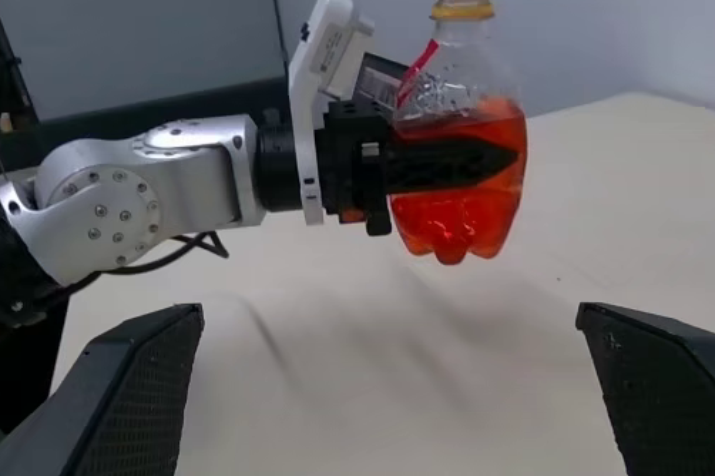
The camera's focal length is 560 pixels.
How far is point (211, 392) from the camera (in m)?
0.33
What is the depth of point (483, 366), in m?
0.32
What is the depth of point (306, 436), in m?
0.29
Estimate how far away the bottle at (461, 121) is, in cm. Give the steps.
Physical size ~ 6.2 cm
Opposite edges: (394, 119), (524, 123)
Size in the image = sqrt((524 - 394)**2 + (123 - 119)**2) = 130 px
Depth = focal length * physical size / size in the image = 560 * 6.2 / 130 = 26.7 cm
